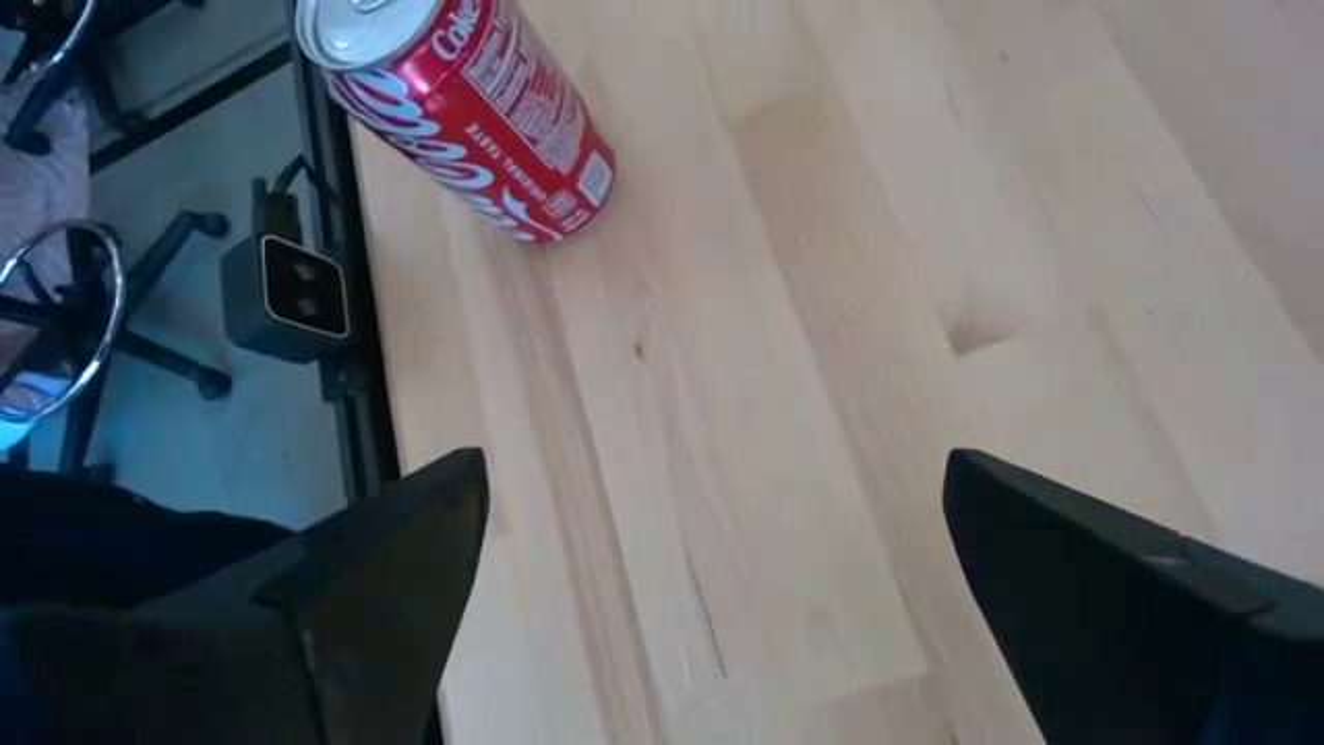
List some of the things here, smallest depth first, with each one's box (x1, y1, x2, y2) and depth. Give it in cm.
red soda can: [296, 0, 614, 242], 20.9 cm
black office chair: [0, 211, 232, 480], 147.6 cm

